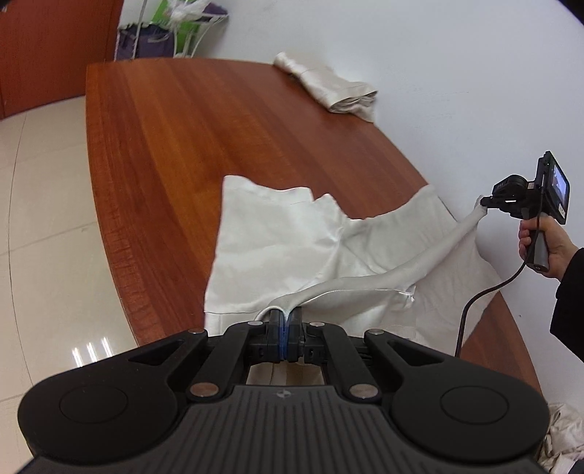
- In this picture, how far from the camera is pixel (80, 147) in inches?
- 44 in
- I need to know which of pixel (230, 145) and pixel (288, 68) is farther from the camera.
- pixel (288, 68)
- How much distance separates the camera from pixel (299, 165) in inches?
- 18 in
